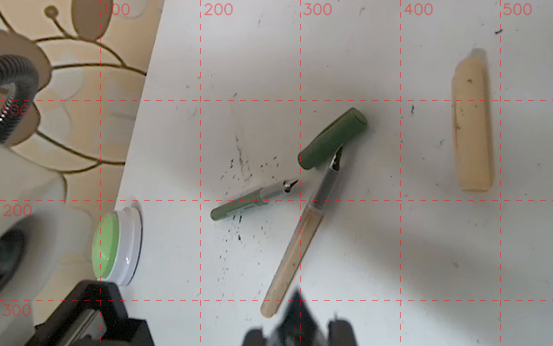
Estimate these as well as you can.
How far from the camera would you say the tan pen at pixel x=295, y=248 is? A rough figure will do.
306 mm
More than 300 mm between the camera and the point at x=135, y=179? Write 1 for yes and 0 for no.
1
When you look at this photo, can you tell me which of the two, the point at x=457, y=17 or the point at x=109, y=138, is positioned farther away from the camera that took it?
the point at x=109, y=138
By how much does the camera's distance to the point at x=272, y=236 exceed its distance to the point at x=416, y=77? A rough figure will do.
97 mm
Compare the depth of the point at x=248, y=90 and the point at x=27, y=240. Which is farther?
the point at x=248, y=90
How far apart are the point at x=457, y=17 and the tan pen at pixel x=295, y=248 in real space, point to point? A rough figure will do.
165 mm
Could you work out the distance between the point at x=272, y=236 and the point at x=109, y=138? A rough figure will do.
469 mm
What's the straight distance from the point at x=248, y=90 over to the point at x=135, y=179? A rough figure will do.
284 mm
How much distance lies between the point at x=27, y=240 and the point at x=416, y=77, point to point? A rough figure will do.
205 mm
